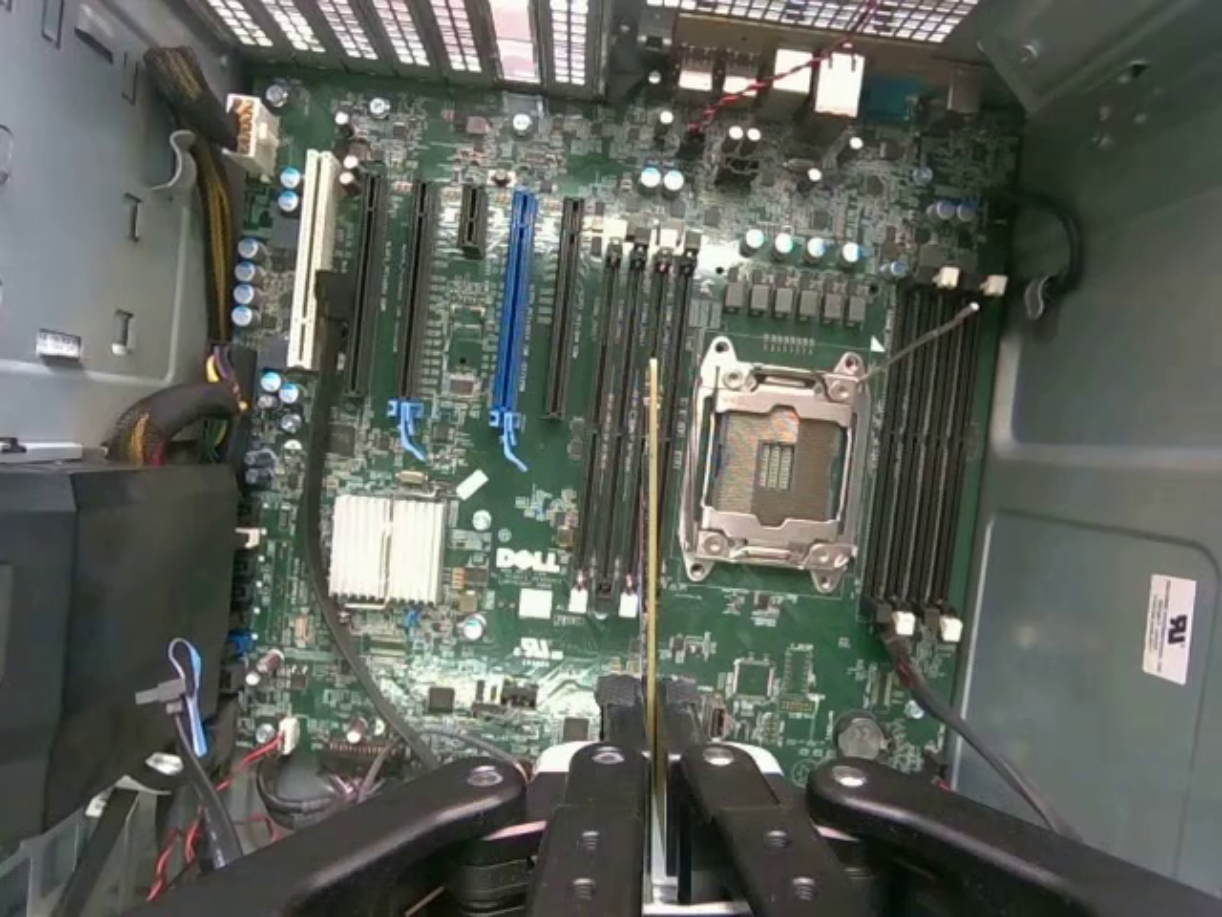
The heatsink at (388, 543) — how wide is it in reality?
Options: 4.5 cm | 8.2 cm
4.5 cm
